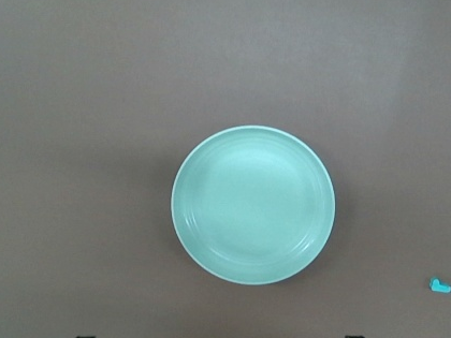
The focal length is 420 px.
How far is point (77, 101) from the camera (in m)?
0.509
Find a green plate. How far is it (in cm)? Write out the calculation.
Position in the image: (252, 200)
Edges: (172, 204), (334, 204)
Size in the image = 334 − 172 = 162 px
Actual size ≈ 19.6 cm
Distance from the camera = focal length × actual size / size in the image = 420 × 19.6 / 162 = 50.8 cm
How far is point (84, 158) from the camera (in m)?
0.524
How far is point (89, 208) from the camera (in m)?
0.538
